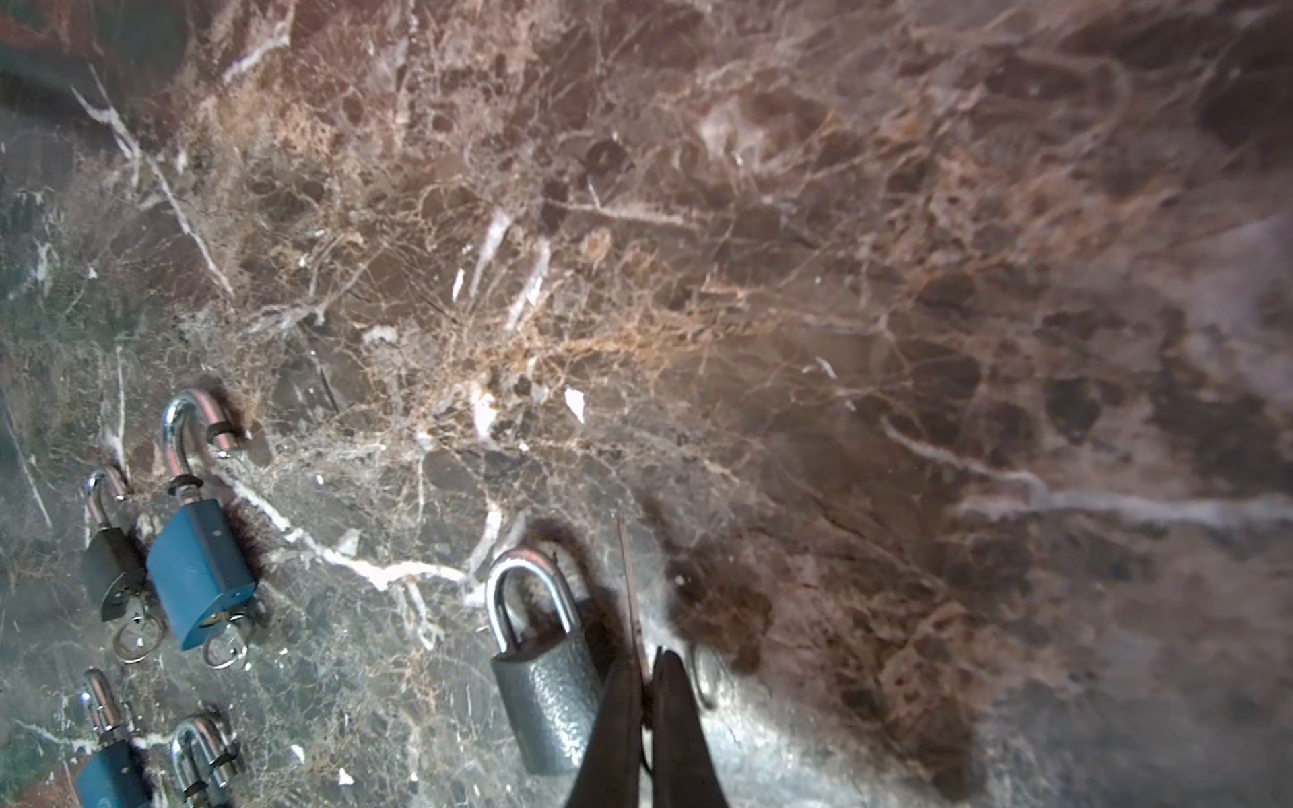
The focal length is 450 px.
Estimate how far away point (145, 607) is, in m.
0.216
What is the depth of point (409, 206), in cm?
13.5
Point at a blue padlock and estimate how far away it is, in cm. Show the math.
Location: (199, 574)
Edge pixels: (177, 395), (209, 638)
Span in pixels = √((209 − 177)² + (638 − 395)²) = 245 px
Actual span ≈ 9.4 cm
Distance from the camera = focal length × actual span ÷ span in pixels = 450 × 9.4 ÷ 245 = 17.3 cm
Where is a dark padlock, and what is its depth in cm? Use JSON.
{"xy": [549, 688], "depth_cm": 10.8}
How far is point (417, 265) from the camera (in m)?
0.135
